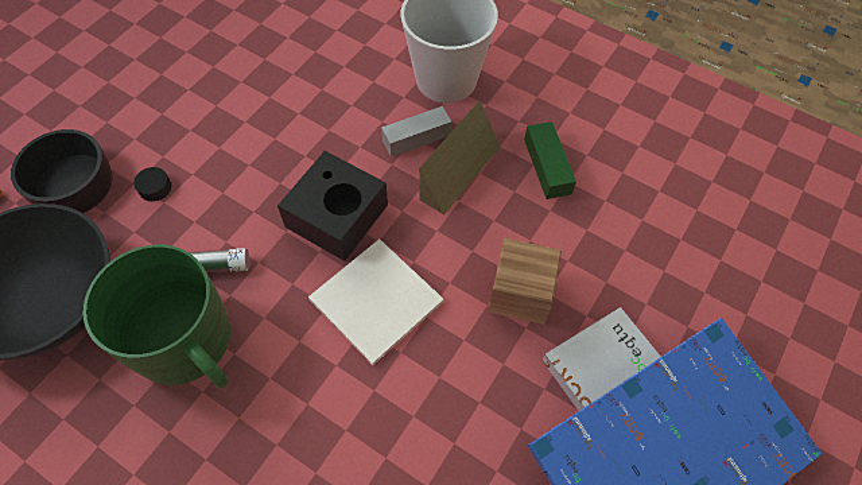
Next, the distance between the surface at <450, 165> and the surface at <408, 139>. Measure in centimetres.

5.2

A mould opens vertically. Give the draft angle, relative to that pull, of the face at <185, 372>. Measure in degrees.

4

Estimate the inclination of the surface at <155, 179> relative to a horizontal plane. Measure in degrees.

0

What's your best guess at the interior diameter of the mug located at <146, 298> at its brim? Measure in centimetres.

8.0

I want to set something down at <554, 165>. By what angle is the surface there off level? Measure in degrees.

0

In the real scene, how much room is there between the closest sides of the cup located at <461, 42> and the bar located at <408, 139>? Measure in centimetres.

1.8

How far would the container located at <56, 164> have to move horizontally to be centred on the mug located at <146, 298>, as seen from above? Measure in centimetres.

18.6

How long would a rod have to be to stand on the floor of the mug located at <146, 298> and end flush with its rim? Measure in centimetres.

7.0

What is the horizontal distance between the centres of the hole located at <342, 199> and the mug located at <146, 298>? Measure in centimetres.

16.2

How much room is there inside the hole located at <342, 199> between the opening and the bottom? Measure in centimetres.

2.3

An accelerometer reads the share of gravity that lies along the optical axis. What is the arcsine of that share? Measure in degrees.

61

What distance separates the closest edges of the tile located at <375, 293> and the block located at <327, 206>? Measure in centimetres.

0.7

